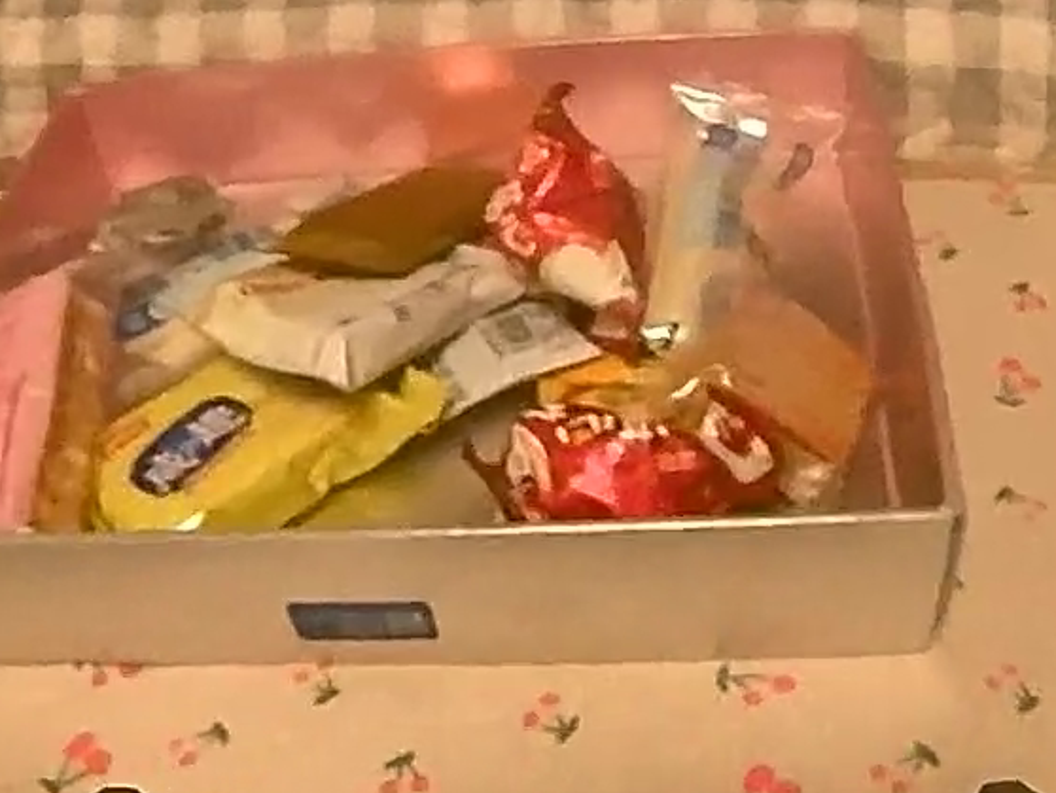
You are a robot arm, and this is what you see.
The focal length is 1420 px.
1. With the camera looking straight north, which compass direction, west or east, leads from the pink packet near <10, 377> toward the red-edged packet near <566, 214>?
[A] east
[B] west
[A]
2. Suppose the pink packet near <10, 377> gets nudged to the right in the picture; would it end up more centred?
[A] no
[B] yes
[B]
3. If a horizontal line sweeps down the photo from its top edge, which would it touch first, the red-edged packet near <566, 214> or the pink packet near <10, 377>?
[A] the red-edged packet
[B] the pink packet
[A]
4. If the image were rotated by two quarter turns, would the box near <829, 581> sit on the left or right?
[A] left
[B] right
[A]
